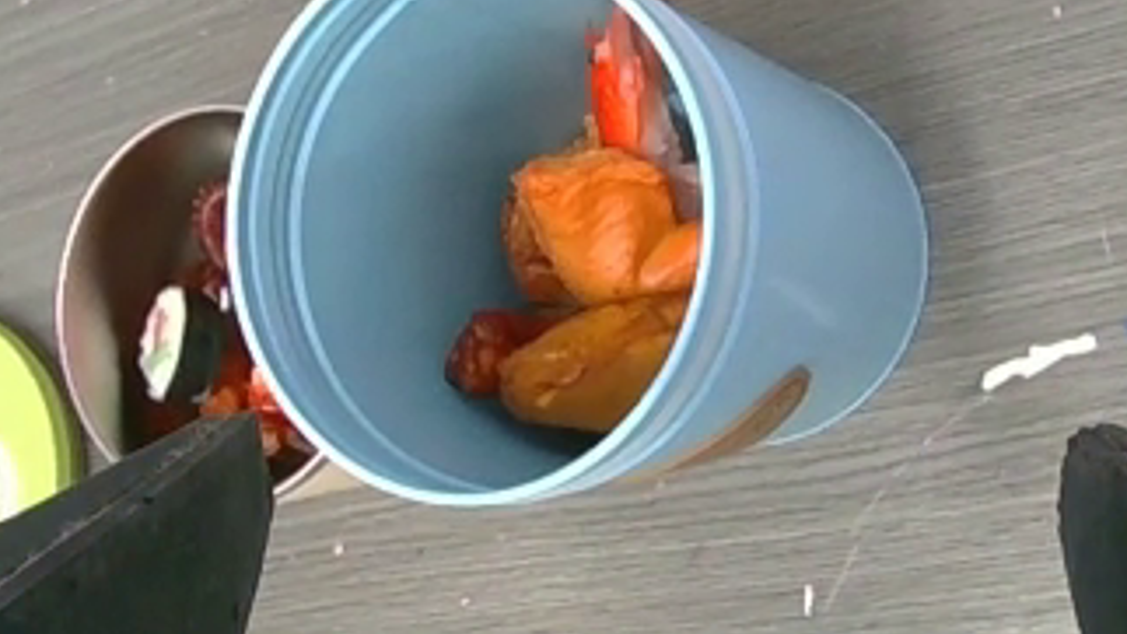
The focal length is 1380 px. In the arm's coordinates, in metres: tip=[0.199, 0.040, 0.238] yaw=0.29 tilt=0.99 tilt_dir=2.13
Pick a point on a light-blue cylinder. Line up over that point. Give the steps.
Light-blue cylinder: pixel (785, 180)
Where the gripper would land: (1015, 400)
Error right in the image ≈ -0.023 m
Error up in the image ≈ 0.045 m
Image right, in the arm's axes = (cos(yaw), sin(yaw)) = (cos(0.29), sin(0.29)) = (0.958, 0.286)
Image up, in the arm's axes = (-sin(yaw), cos(yaw)) = (-0.286, 0.958)
Move = error right * image right + error up * image up = -0.023 * (0.958, 0.286) + 0.045 * (-0.286, 0.958) = (-0.035, 0.037) m
New position = tip + move = (0.199, 0.040) + (-0.035, 0.037) = (0.164, 0.077) m
Distance to move = sqrt((-0.035)^2 + 0.037^2) = 0.051 m
Lined up already (within 0.02 m)? 0.051 >= 0.02, so no
